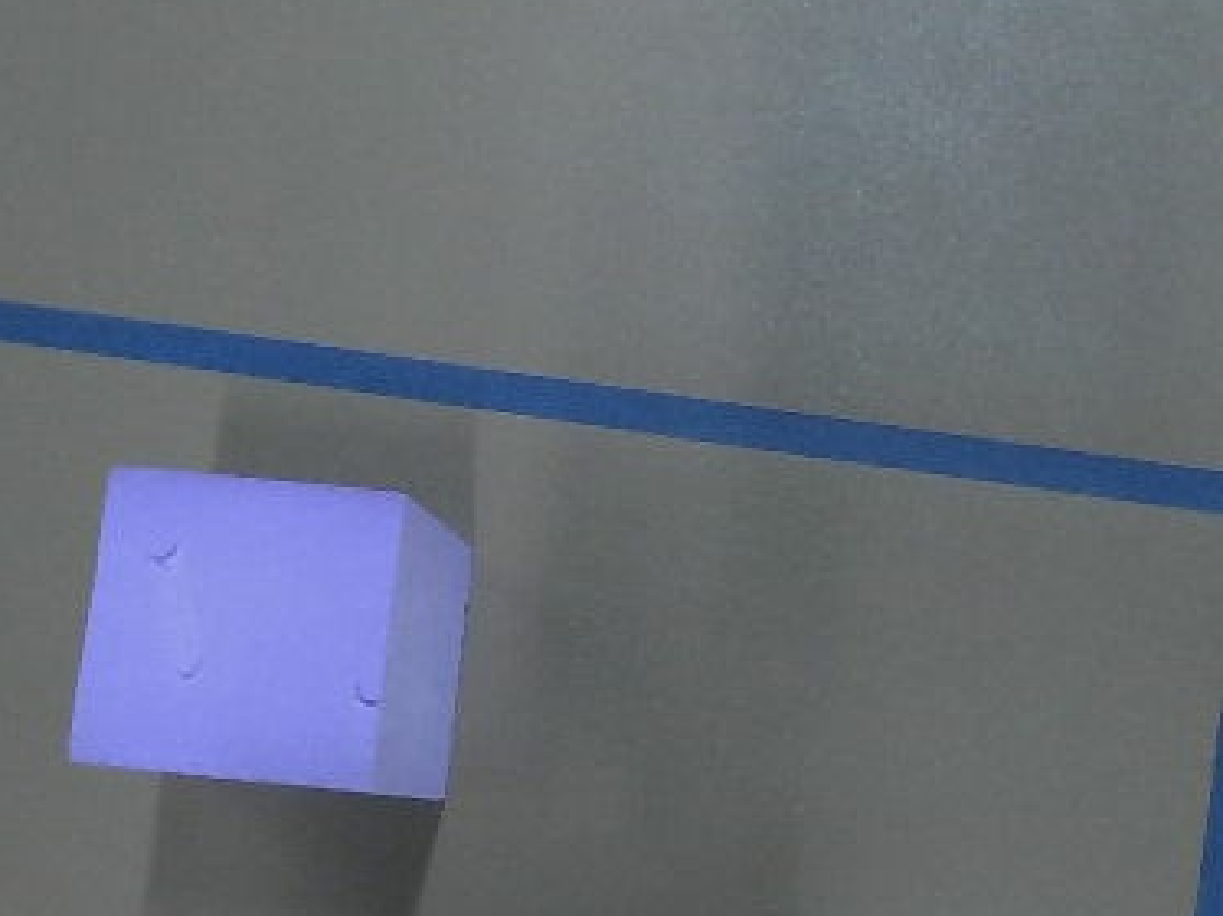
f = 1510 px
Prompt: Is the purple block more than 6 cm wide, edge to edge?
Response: Yes

